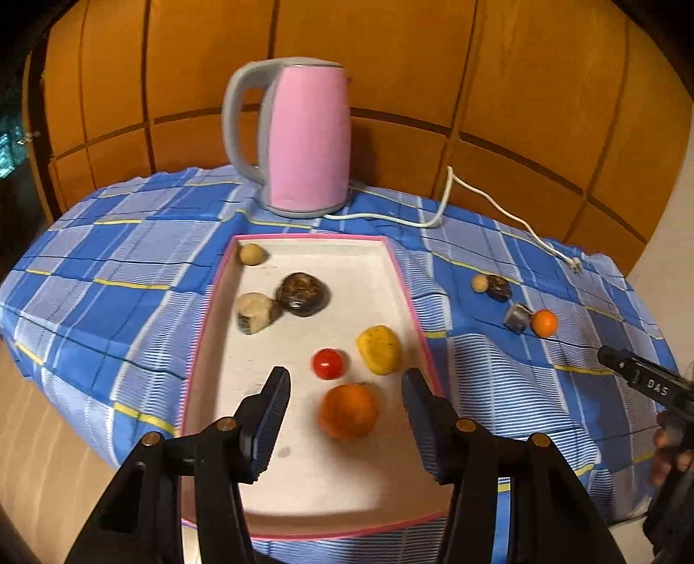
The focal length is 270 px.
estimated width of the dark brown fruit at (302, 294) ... 4.9 cm
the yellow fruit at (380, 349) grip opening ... 3.5 cm
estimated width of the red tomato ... 2.5 cm
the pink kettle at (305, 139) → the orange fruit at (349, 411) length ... 33.0 cm
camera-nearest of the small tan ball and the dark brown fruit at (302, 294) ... the dark brown fruit
